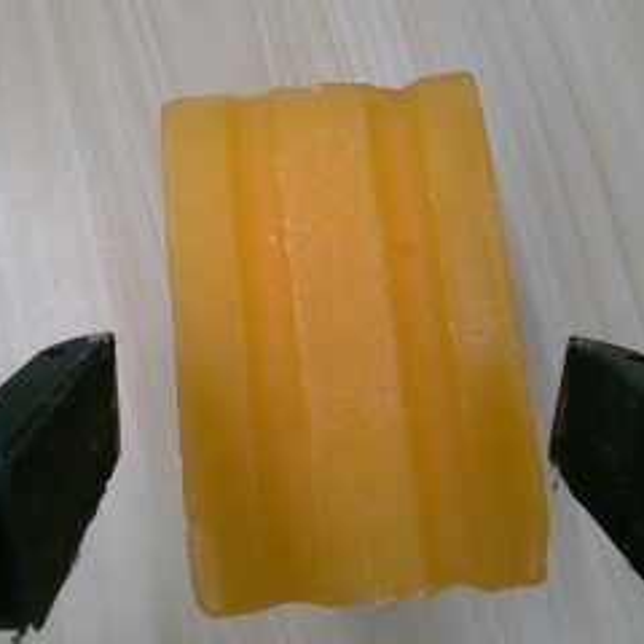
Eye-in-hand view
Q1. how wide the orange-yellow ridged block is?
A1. 6.8 cm

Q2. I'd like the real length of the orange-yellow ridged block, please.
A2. 10.3 cm

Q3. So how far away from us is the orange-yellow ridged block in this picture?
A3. 11.5 cm

